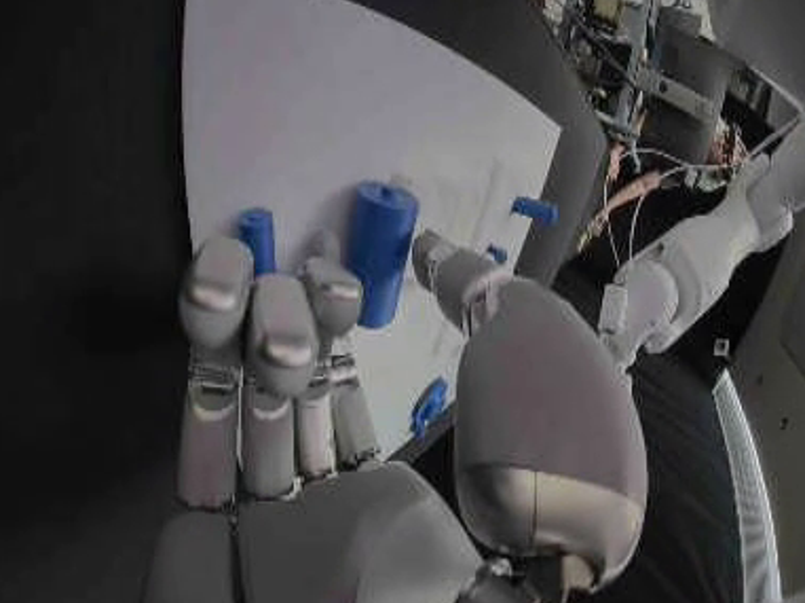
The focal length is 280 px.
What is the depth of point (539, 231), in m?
0.41
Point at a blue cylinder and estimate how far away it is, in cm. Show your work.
Location: (381, 227)
Opposite edges: (350, 249), (406, 262)
Size in pixels = √((406 - 350)² + (262 - 249)²) = 57 px
True size ≈ 3.0 cm
Depth = focal length × true size / size in pixels = 280 × 3.0 / 57 = 14.7 cm
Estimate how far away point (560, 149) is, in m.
0.33
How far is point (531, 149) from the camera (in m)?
0.26
